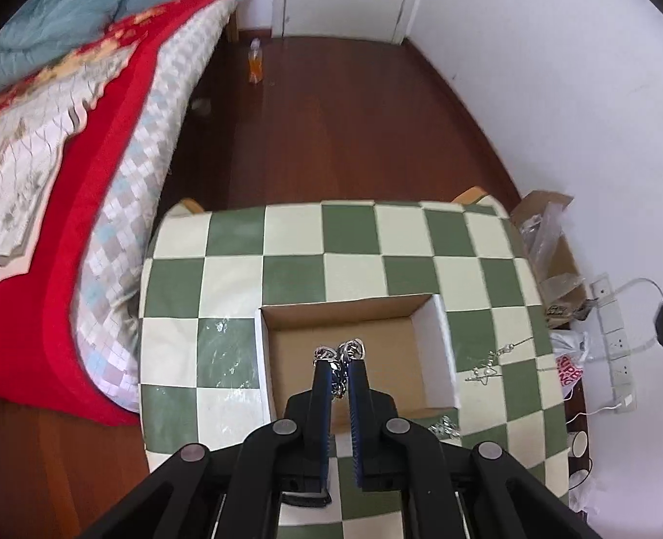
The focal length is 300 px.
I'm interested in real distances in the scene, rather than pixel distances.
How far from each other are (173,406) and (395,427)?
29.7 cm

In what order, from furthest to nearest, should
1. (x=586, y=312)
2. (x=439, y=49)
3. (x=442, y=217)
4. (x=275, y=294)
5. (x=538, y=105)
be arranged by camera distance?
(x=439, y=49)
(x=538, y=105)
(x=586, y=312)
(x=442, y=217)
(x=275, y=294)

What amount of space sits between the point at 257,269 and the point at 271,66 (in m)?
1.531

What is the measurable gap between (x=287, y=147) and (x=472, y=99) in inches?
38.49

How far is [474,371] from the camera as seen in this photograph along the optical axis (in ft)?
1.085

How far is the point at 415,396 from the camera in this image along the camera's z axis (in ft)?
1.016

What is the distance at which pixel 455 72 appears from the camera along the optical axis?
4.224 feet

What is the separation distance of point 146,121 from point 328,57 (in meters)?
1.468

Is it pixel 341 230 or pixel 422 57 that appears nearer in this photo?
pixel 341 230

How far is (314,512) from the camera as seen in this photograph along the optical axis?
0.240 meters

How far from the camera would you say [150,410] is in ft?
0.866

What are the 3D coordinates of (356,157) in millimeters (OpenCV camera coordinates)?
(95, -429, 1083)

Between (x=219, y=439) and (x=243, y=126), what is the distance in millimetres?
1154

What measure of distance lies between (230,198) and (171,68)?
1.582 feet

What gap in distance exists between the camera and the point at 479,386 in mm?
323

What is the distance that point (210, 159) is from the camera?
997mm

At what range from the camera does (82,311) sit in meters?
0.270

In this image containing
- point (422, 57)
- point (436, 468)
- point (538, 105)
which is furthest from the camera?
point (422, 57)

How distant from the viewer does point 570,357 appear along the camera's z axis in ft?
1.951

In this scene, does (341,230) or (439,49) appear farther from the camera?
(439,49)

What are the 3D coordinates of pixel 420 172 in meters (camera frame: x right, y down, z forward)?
(0.350, -0.388, 1.103)

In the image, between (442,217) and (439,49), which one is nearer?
(442,217)

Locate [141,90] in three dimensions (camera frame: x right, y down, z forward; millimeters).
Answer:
(-404, -391, 454)
